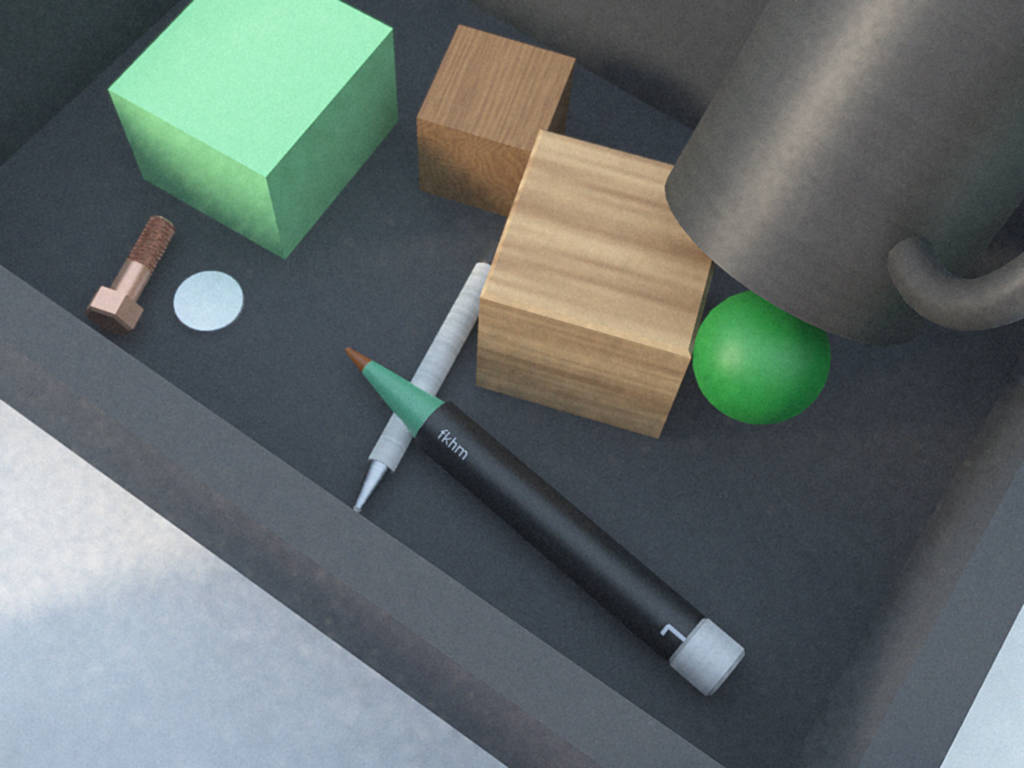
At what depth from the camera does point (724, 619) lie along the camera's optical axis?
1.012 feet

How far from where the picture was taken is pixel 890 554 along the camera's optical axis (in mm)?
318

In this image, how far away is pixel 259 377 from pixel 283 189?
0.168 ft

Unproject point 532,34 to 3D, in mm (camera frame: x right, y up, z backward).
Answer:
(6, 111, -384)

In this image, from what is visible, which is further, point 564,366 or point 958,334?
point 958,334

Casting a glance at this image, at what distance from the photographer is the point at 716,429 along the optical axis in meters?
0.33

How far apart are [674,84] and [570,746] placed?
0.692ft

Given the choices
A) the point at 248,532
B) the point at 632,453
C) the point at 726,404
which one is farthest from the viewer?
the point at 632,453

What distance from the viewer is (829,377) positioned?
13.36 inches

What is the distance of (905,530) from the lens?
32.1cm

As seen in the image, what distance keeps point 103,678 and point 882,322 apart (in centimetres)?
20.2

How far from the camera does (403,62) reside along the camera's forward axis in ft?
1.24

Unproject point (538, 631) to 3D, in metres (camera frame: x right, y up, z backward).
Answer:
(0.007, -0.062, -0.305)

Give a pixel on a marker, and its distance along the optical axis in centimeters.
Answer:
(561, 532), 30.1 centimeters

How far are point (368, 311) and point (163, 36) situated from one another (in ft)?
0.30

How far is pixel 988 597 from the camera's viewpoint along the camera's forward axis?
23.9 centimetres

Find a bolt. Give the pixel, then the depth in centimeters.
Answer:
[130, 280], 33.1 centimeters

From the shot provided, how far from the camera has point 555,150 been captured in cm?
30.5

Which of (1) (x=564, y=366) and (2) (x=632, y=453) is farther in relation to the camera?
(2) (x=632, y=453)
